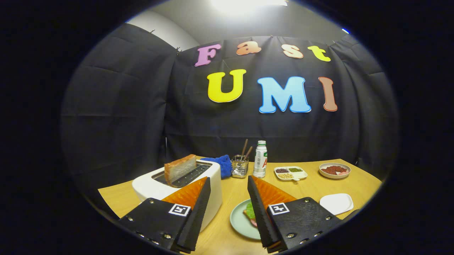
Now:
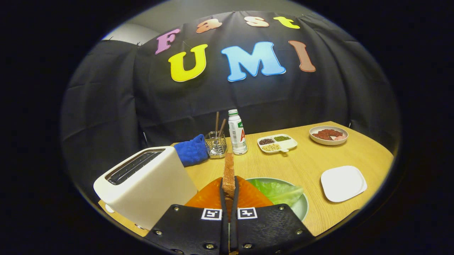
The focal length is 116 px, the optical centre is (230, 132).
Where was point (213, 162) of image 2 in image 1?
[234, 180]
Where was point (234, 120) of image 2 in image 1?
[261, 150]
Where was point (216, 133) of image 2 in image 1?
[241, 157]
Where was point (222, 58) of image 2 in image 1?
[258, 87]
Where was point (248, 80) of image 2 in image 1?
[277, 114]
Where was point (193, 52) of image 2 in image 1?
[232, 75]
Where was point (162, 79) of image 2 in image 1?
[198, 94]
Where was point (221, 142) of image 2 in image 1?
[245, 165]
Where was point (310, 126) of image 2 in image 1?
[321, 162]
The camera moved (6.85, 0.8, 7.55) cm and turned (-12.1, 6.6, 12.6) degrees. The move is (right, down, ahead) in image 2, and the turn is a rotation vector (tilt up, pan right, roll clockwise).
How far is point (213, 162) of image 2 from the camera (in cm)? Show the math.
Match in image 1: (234, 180)
Lens distortion: too large to triangulate
Estimated depth ≈ 44.3 cm
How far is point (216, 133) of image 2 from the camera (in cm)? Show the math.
Match in image 1: (241, 157)
Lens distortion: too large to triangulate
Estimated depth ≈ 52.0 cm
